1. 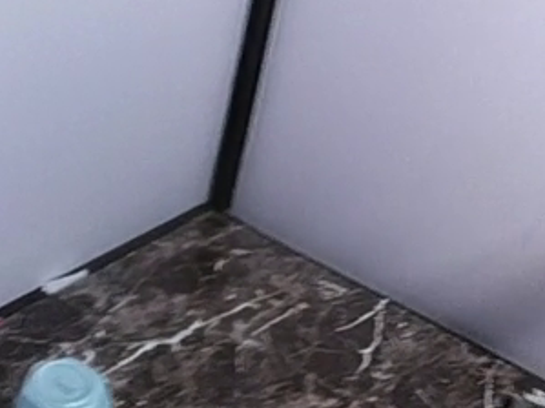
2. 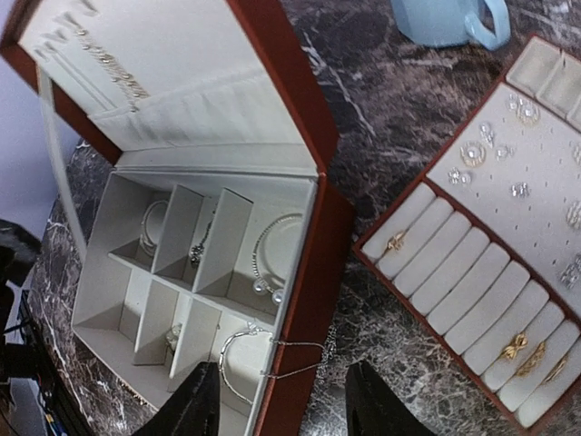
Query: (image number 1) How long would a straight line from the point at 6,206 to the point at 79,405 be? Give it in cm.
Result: approx 27.7 cm
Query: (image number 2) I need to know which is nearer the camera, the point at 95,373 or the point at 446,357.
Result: The point at 446,357 sits closer.
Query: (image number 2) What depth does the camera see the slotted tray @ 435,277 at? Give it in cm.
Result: 15.2 cm, roughly.
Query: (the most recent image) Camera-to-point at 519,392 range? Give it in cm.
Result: Close to 10.9 cm.
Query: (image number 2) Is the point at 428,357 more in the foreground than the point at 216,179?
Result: Yep.
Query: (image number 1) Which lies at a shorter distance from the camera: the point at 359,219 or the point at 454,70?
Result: The point at 454,70 is closer to the camera.
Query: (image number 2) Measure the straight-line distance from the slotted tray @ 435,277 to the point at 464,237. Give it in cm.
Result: I get 2.7 cm.
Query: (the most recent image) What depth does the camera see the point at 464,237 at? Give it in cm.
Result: 15.0 cm or so.
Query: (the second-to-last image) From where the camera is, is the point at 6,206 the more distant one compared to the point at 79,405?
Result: Yep.
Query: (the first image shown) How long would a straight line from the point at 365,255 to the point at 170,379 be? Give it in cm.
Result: 41.1 cm
